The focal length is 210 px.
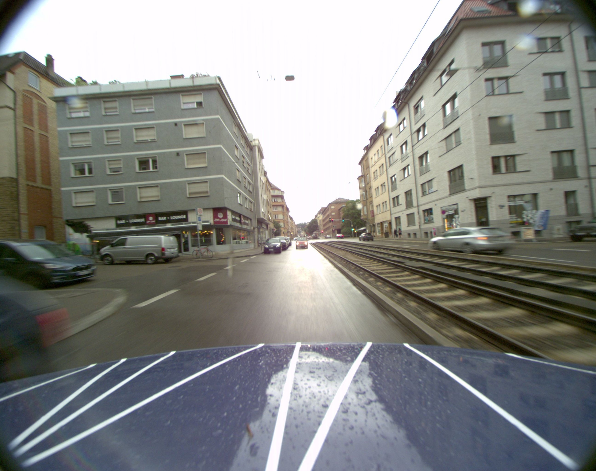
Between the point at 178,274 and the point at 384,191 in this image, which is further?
the point at 384,191

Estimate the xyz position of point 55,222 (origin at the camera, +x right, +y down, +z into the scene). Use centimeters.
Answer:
(-2645, -161, 2270)

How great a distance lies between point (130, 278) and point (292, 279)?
7.77 metres

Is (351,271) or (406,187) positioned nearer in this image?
(351,271)

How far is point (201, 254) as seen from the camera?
16659mm

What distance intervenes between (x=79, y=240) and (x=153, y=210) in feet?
25.0

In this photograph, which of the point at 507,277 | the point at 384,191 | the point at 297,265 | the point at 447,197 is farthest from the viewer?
the point at 384,191

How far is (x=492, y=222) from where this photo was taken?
1864 centimetres

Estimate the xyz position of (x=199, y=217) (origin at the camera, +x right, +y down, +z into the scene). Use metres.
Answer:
(-9.17, -1.91, 19.34)

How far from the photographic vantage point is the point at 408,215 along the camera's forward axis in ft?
103

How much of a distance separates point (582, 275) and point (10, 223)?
37.1m

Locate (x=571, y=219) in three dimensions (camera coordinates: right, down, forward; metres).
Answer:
(23.99, -1.65, 18.44)

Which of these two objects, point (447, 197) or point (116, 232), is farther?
point (447, 197)

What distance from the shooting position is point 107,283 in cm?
887

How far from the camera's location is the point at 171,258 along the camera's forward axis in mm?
14848

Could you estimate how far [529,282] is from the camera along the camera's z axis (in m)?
5.98

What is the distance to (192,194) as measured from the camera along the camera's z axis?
19275mm

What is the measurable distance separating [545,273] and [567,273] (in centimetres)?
44

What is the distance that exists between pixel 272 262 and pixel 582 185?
27.8 meters

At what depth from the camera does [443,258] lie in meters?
10.5

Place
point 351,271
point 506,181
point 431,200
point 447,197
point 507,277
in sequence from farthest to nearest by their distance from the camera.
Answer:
point 431,200 > point 447,197 > point 506,181 > point 351,271 > point 507,277

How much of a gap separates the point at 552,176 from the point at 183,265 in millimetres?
31071

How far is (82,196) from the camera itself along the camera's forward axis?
19417 millimetres
